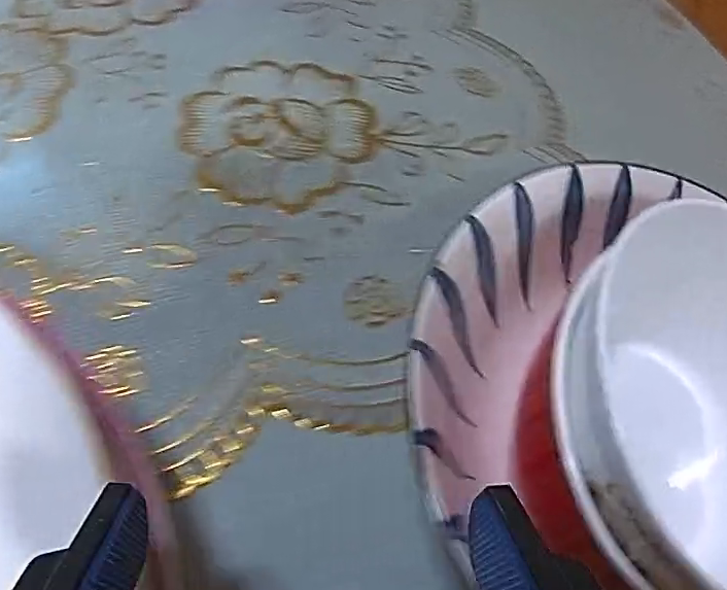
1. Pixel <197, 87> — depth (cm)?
29 centimetres
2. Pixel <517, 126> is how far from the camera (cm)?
32 centimetres
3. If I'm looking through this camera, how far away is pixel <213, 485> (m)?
0.20 metres
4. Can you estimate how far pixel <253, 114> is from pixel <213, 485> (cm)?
17 centimetres
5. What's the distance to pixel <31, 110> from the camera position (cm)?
27 centimetres
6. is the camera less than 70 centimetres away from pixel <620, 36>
Yes
